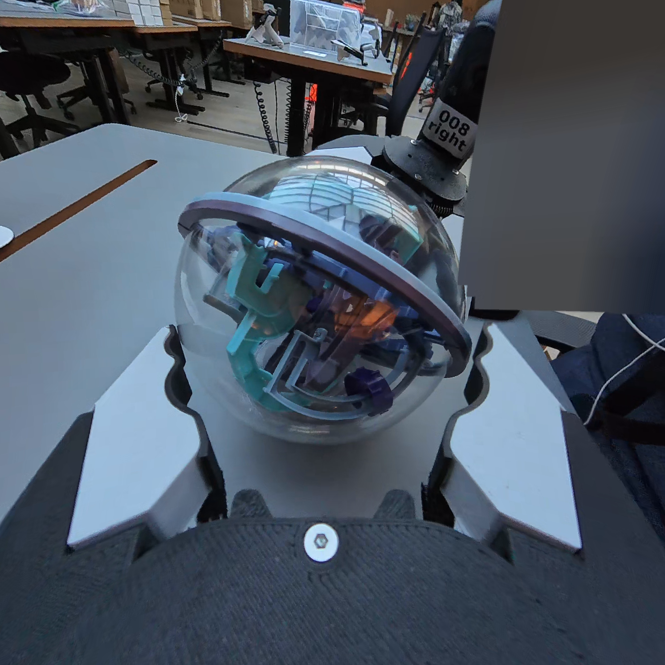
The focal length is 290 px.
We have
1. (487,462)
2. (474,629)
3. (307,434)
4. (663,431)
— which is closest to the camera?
(474,629)

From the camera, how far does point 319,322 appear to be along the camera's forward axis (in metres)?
0.115

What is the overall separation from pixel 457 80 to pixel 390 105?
6.125ft

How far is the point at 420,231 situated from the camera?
127 millimetres

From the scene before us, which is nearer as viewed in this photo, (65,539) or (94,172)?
(65,539)

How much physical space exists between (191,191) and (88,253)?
199 mm

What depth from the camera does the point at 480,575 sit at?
0.149 ft

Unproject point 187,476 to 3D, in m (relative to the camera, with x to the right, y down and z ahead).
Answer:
(-0.033, 0.032, 0.065)

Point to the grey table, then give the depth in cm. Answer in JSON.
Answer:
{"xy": [57, 224], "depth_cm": 35.3}

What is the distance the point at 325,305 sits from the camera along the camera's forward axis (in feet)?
0.369

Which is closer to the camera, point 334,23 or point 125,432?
point 125,432

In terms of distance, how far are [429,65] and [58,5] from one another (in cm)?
221.6

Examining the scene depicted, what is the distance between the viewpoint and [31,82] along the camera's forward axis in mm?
1887

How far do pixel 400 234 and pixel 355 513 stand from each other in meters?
0.173

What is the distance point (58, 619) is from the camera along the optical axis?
44 millimetres

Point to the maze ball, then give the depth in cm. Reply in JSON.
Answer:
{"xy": [317, 303], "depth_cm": 11.3}

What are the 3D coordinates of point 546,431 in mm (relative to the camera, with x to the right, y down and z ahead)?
(54, 25, 74)

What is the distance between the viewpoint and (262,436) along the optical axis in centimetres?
21.4

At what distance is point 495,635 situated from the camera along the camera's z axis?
0.130 ft
